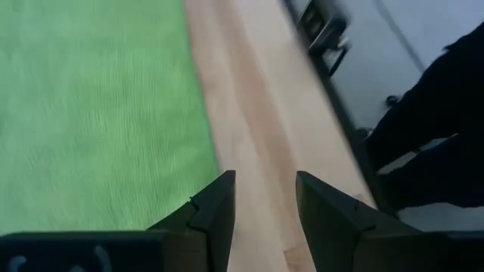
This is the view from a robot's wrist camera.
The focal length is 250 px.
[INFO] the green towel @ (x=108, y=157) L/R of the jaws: left
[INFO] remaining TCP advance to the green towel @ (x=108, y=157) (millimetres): 73
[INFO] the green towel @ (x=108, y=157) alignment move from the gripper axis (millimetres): 114 left, 22 down
